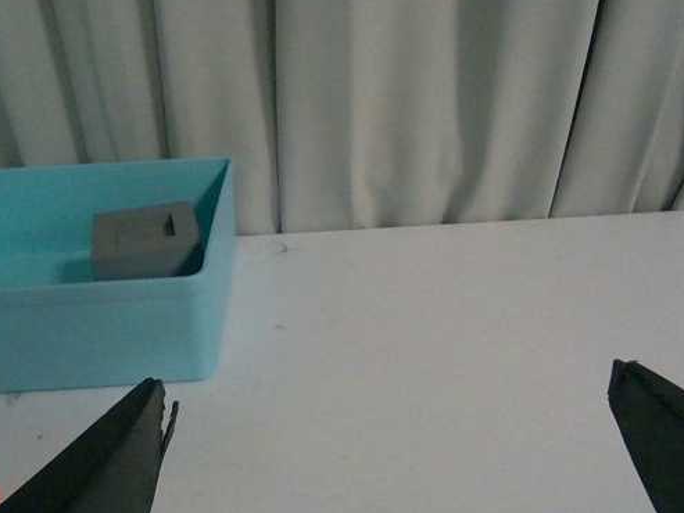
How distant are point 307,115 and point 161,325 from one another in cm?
27.2

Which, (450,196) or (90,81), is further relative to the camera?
(450,196)

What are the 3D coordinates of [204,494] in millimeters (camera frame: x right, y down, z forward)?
(-88, 153, 350)

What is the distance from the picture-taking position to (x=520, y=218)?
0.67 metres

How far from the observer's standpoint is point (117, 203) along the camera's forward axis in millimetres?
579

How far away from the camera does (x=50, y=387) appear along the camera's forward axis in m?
0.42

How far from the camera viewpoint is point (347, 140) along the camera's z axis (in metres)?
0.58

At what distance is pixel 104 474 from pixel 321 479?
30.8 centimetres

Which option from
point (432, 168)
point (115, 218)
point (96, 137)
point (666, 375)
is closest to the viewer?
point (666, 375)

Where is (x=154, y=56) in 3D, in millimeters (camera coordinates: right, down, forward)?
(-182, -195, 528)

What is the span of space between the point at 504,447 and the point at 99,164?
0.46 m

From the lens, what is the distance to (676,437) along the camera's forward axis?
0.278 feet

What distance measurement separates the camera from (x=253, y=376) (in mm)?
441

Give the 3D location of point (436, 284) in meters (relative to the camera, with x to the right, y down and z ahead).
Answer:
(0.093, 0.028, 0.550)

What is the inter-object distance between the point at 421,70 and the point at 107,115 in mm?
316

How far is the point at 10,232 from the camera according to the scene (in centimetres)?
58.5

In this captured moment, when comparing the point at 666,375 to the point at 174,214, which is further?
the point at 174,214

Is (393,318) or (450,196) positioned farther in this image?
(450,196)

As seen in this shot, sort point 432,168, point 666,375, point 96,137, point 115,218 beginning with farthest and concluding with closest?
point 432,168, point 96,137, point 115,218, point 666,375

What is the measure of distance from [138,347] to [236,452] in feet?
0.35

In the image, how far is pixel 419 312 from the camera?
51.3 centimetres

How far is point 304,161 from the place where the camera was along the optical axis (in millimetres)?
594

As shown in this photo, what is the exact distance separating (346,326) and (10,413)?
0.906 ft
